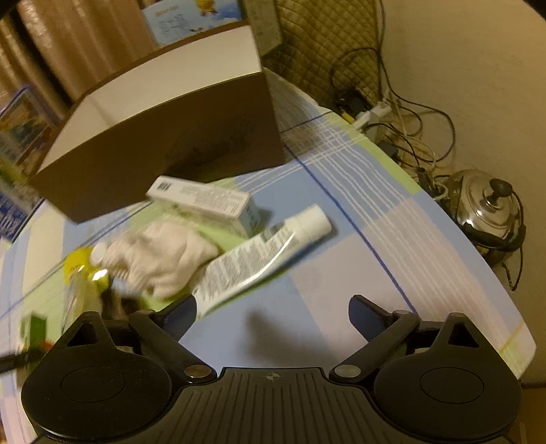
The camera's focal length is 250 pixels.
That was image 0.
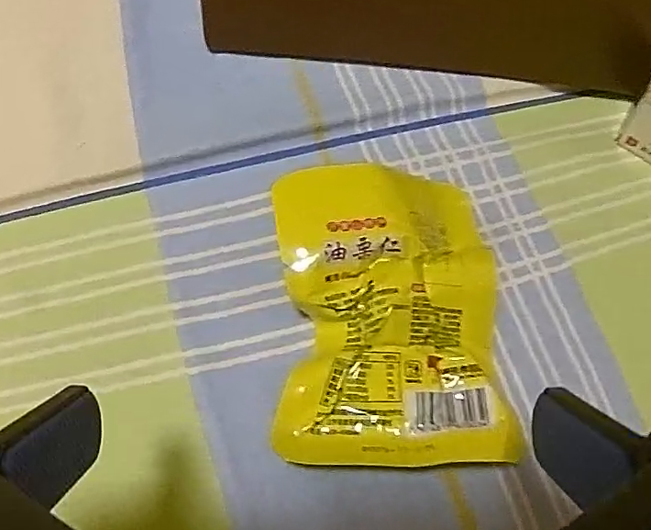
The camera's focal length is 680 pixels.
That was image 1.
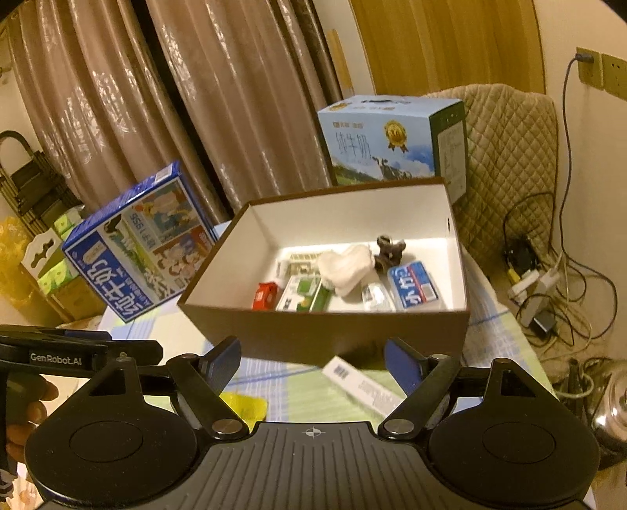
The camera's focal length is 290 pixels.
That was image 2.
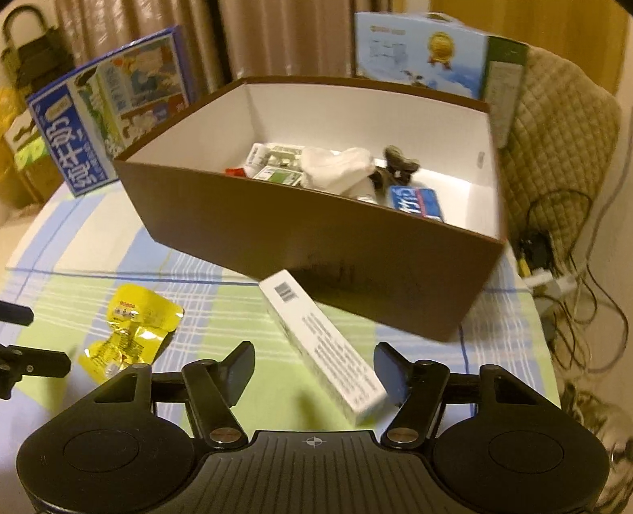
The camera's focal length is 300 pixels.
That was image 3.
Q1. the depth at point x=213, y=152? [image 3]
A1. 386mm.

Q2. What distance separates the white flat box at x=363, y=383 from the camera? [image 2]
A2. 295mm.

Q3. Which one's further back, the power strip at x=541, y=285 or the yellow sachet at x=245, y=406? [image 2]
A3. The power strip.

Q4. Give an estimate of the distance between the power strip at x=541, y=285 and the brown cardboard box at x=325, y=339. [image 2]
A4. 546mm.

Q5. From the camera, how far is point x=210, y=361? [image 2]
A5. 95mm.

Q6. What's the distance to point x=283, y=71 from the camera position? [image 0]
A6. 593mm.

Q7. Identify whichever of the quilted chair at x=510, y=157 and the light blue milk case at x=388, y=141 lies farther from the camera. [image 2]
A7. The quilted chair.

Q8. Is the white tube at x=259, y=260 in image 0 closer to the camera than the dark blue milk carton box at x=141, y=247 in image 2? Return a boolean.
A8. True

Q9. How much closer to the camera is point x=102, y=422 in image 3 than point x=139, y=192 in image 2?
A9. 383mm.

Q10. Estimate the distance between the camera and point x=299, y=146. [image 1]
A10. 262mm.

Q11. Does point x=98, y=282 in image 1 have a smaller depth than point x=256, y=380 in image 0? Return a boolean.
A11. False

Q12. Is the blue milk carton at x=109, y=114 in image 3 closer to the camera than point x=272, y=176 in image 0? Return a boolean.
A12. False

